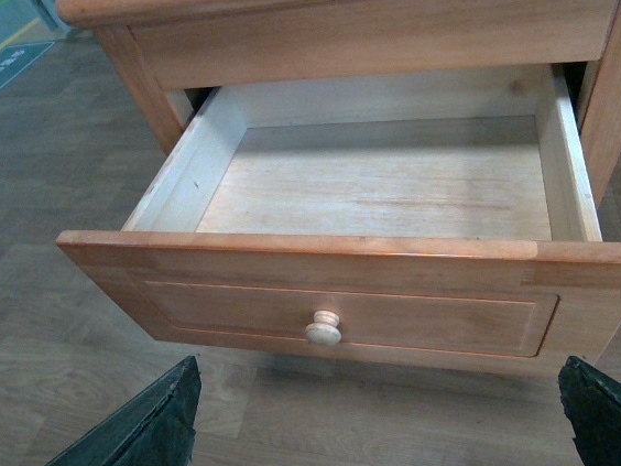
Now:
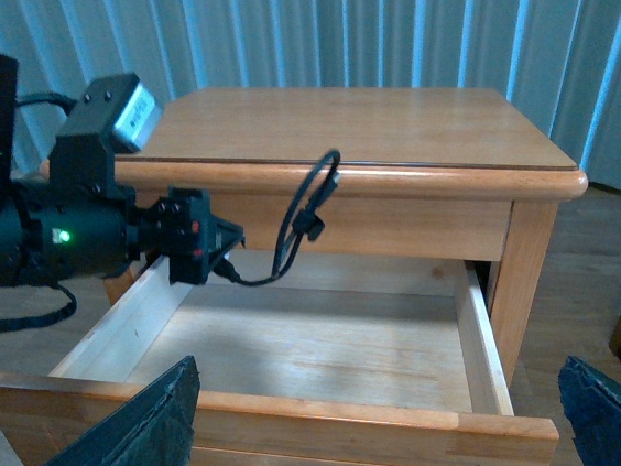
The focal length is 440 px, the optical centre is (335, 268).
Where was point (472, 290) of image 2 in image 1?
[560, 102]
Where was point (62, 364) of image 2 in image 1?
[130, 218]
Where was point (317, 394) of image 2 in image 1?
[383, 232]
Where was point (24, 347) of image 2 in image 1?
[109, 209]
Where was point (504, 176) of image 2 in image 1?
out of view
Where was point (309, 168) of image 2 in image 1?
out of view
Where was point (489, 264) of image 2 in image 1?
[584, 67]
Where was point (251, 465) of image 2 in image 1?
[319, 302]
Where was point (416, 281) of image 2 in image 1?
[491, 100]
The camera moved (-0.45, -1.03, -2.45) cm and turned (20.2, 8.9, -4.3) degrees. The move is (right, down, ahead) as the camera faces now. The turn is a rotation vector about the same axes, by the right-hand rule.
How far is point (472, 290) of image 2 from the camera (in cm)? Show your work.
Same point in image 1: (560, 102)
Lens distortion: small
Corrected for the turn = (560, 102) rotated by (-20.2, -8.9, 4.3) degrees = (474, 282)
Parallax in y = 282 - 290 = -8 px, too small to triangulate
Estimated depth ≈ 43.3 cm
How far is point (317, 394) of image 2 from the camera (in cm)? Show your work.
Same point in image 1: (383, 232)
Lens distortion: small
Corrected for the turn = (383, 232) rotated by (-20.2, -8.9, 4.3) degrees = (311, 391)
Parallax in x = 311 - 317 = -6 px, too small to triangulate
Estimated depth ≈ 41.5 cm
